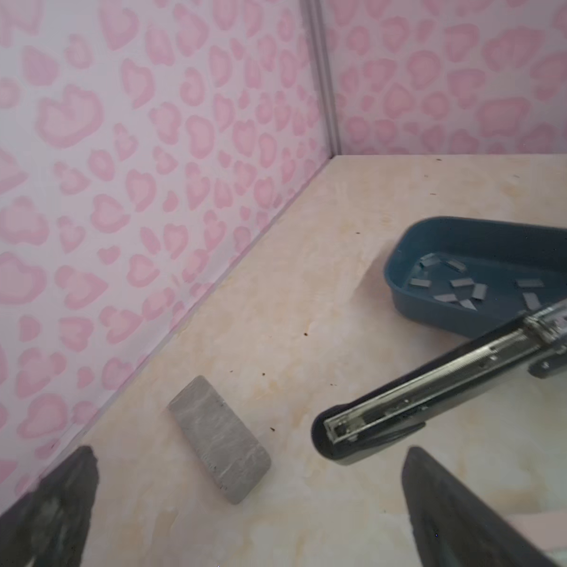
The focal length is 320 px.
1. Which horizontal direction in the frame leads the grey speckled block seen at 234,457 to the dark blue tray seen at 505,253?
Right.
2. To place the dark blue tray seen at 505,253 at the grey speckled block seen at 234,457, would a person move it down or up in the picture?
Down.
